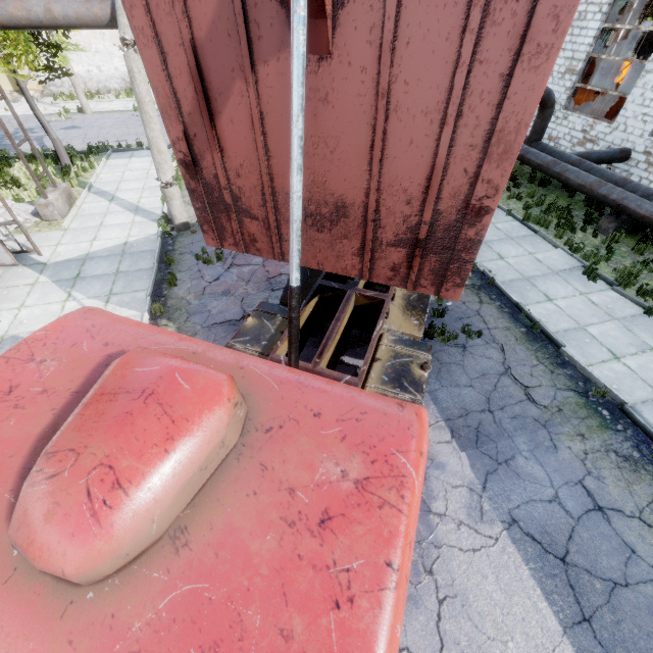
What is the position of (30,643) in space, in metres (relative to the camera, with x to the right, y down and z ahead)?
(-1.10, 1.17, 1.21)

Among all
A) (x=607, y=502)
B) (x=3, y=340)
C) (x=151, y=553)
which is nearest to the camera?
(x=151, y=553)

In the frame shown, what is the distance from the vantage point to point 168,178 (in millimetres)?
9648

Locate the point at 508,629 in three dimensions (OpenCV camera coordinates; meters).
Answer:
(2.23, 3.71, 4.00)

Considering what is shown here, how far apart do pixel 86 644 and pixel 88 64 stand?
35238 millimetres

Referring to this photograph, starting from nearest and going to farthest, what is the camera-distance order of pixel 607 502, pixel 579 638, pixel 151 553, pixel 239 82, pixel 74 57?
pixel 151 553, pixel 239 82, pixel 579 638, pixel 607 502, pixel 74 57

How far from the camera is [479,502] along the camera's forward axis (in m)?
5.02

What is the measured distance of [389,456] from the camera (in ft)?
5.48

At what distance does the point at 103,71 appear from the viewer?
81.2ft

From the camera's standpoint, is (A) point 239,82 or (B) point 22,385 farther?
(A) point 239,82

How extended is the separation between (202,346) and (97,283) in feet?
27.8

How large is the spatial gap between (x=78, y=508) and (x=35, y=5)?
1248cm

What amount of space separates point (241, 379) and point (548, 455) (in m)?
5.87

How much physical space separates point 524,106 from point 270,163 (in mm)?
2025

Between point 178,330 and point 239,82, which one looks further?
point 178,330

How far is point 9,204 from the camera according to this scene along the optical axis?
36.4ft

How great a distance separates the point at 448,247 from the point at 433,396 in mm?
4048

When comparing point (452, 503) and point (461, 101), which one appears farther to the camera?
point (452, 503)

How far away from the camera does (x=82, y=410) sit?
155 cm

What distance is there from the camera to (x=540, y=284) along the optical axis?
352 inches

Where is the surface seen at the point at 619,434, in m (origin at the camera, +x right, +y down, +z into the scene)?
(5.25, 1.93, 5.84)

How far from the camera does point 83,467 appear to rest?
1348 millimetres

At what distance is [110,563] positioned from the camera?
4.22 ft
